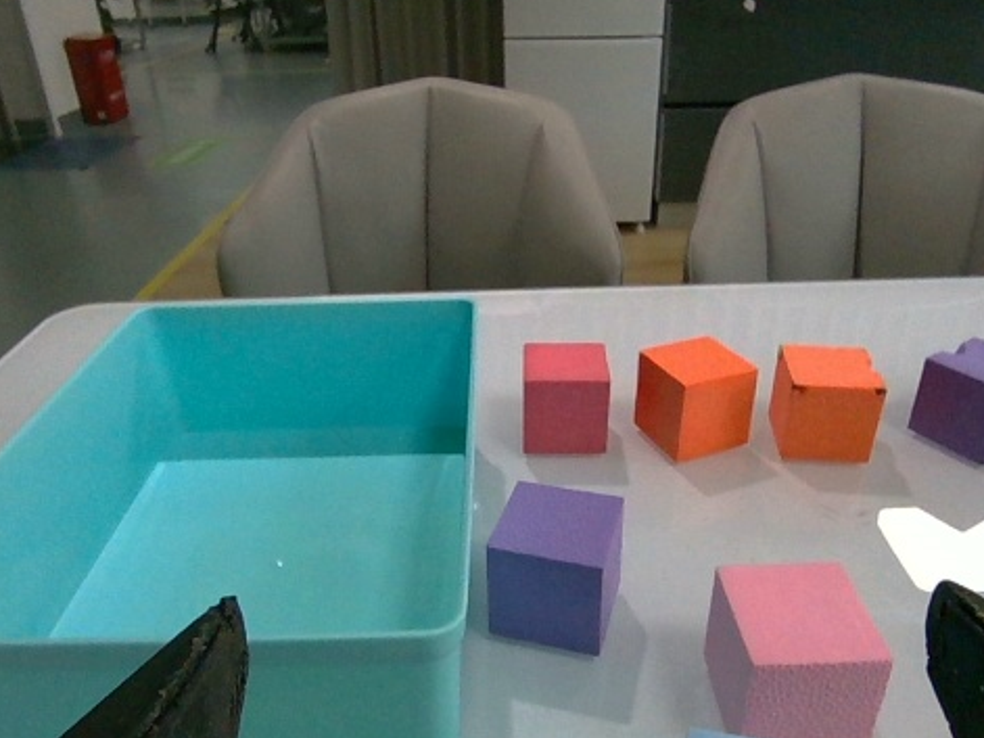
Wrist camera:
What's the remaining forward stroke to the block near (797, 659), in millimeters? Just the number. 165
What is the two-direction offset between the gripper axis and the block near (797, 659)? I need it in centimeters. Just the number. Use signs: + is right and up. 11.7, -18.4
